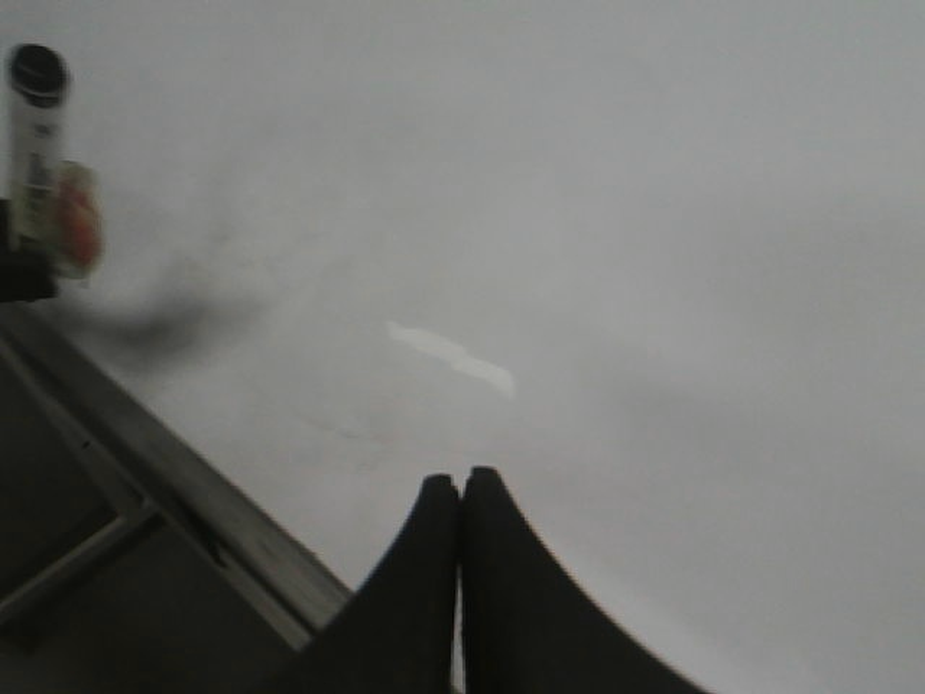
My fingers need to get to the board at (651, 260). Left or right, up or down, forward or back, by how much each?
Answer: right by 5.8 cm / up by 1.4 cm / forward by 11.4 cm
